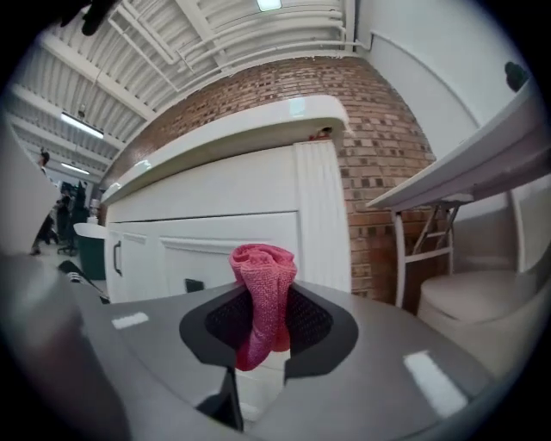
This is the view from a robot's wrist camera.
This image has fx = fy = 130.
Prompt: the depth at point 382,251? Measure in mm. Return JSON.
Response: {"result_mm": 479}

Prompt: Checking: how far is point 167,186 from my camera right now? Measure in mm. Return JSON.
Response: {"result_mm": 221}

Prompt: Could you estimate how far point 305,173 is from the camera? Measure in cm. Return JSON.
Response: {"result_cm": 14.9}

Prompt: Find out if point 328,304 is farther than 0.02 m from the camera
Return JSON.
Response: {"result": true}

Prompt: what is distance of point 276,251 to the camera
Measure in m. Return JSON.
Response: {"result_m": 0.100}

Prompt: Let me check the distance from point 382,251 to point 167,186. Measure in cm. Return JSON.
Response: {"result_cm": 78.9}

